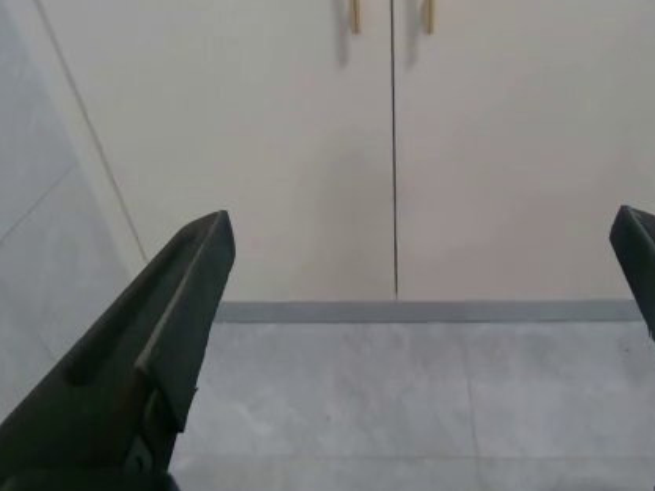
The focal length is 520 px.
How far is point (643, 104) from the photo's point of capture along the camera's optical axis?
608mm

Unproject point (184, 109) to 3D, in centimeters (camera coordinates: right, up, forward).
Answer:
(-18.1, 17.5, 67.9)

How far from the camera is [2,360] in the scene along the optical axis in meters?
0.588

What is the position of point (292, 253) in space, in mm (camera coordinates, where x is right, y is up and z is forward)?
(-53, -13, 829)

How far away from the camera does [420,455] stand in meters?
0.777

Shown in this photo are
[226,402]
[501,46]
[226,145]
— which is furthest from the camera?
[226,402]

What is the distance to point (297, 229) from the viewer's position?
0.797 meters

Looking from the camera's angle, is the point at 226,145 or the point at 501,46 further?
the point at 226,145

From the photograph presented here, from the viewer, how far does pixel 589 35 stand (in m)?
0.565

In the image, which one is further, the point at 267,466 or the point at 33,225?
the point at 267,466

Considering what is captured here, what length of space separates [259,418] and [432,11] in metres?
0.662

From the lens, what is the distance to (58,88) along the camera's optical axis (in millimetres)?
671

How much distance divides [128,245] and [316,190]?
316mm

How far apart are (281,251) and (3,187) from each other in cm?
37.1

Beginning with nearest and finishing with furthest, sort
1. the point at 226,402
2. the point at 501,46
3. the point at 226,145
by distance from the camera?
1. the point at 501,46
2. the point at 226,145
3. the point at 226,402

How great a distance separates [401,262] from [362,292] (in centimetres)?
9.5

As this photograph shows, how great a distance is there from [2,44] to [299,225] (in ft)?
1.362

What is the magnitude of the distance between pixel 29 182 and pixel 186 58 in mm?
236

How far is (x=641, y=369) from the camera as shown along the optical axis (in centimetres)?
84.3

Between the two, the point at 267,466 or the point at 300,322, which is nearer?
the point at 267,466

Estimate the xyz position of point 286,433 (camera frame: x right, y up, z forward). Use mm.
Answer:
(-64, -303, 828)

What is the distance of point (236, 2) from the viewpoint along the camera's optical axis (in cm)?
58.6

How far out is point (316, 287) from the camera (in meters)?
0.877
